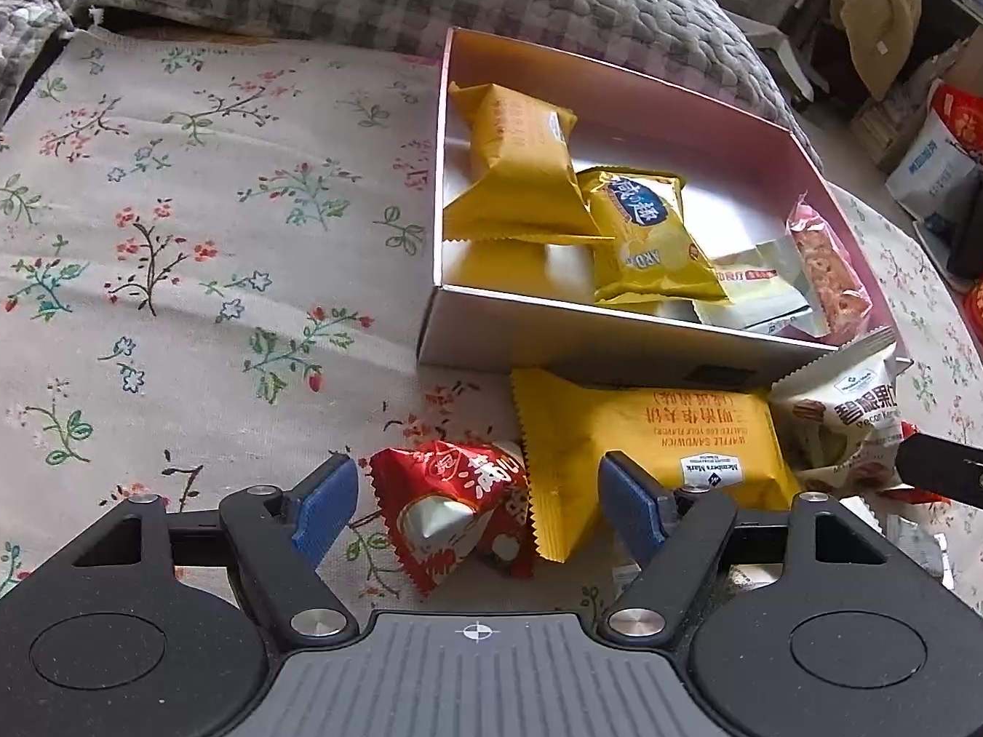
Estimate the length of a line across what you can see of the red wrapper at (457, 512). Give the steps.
Actual size ~ 4.3 cm
Edge pixels: (386, 525), (527, 500)
Size in pixels = sqrt((527 - 386)**2 + (525 - 500)**2) = 143 px
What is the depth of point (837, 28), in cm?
128.4
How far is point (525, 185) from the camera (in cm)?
21.4
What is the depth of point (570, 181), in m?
0.218
